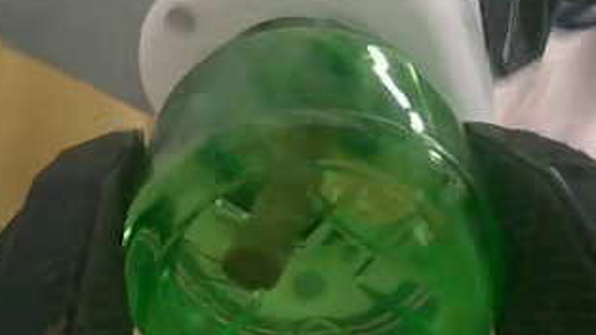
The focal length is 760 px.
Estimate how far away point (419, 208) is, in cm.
7.9
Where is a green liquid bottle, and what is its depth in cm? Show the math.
Location: (315, 263)
Edge pixels: (128, 222), (494, 222)
Apparent span = 494 - 128 = 366 px
Actual span ~ 4.0 cm
Depth = focal length * actual span / apparent span = 760 * 4.0 / 366 = 8.3 cm
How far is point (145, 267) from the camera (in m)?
0.084
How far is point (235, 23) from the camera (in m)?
0.110
